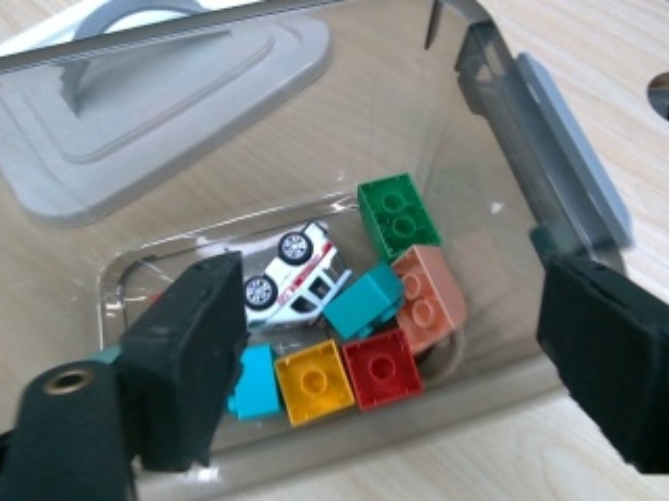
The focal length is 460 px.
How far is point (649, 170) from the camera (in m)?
0.293
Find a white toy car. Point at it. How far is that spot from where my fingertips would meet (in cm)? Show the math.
Where the fingertips would meet: at (388, 276), depth: about 11.2 cm
White toy car: at (289, 293), depth: about 22.1 cm
Ahead = object depth - fingertip depth = 22.1 - 11.2 = 10.9 cm
Right of the fingertips: about -3.9 cm
Down from the fingertips: about 1.5 cm
Distance = sqrt(ahead^2 + right^2 + down^2) = sqrt(10.9^2 + (-3.9)^2 + 1.5^2) = 11.7 cm
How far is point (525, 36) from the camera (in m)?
0.341
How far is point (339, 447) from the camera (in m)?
0.115
